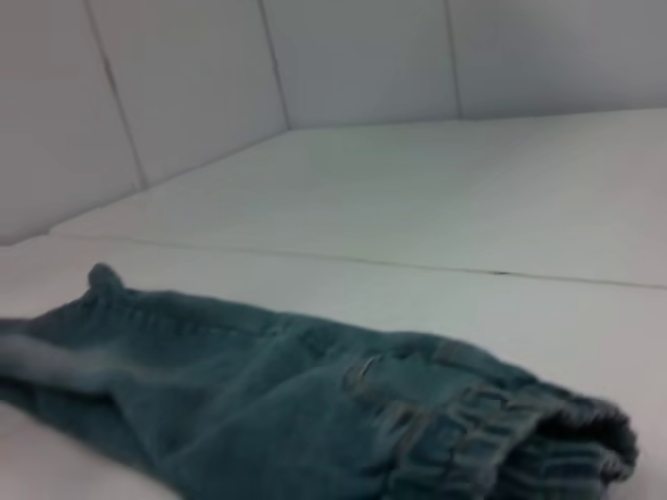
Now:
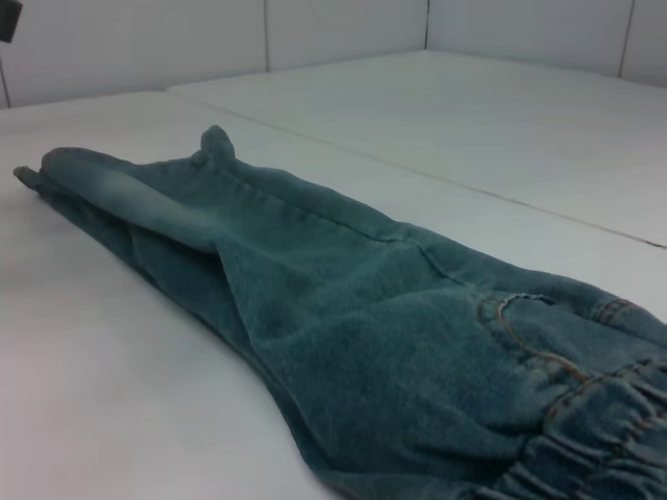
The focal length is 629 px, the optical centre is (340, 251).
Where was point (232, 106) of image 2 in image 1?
[116, 232]
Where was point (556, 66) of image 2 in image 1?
[404, 119]
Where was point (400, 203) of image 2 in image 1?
[283, 289]
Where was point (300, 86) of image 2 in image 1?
[178, 195]
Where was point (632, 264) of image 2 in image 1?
[480, 293]
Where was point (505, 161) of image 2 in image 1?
[371, 224]
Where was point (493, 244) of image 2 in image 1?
[366, 307]
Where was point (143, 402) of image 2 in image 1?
out of view
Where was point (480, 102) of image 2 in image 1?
[344, 170]
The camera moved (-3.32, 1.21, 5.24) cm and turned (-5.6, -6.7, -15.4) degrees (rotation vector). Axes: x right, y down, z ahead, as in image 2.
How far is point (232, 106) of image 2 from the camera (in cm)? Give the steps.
Match in image 1: (116, 232)
Lens distortion: small
With the camera's turn undone = (116, 232) rotated by (5.6, 6.7, 15.4) degrees = (214, 124)
Parallax in x = 214 − 232 = -18 px
Pixels from centre = 214 − 340 = -126 px
Depth = (focal length × move right − pixels from centre × move ahead) / parallax = (629 × (-3.32) − (-126) × 5.24) / (-18) = (-2088.28 − (-660.24)) / (-18) = -1428.04 / (-18) = 79.3 cm
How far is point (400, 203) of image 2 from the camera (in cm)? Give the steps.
Match in image 1: (283, 289)
Lens distortion: small
With the camera's turn undone = (283, 289) rotated by (5.6, 6.7, 15.4) degrees = (356, 221)
Parallax in x = 356 − 400 = -44 px
Pixels from centre = 356 − 340 = 16 px
Depth = (focal length × move right − pixels from centre × move ahead) / parallax = (629 × (-3.32) − 16 × 5.24) / (-44) = (-2088.28 − 83.84) / (-44) = -2172.12 / (-44) = 49.4 cm
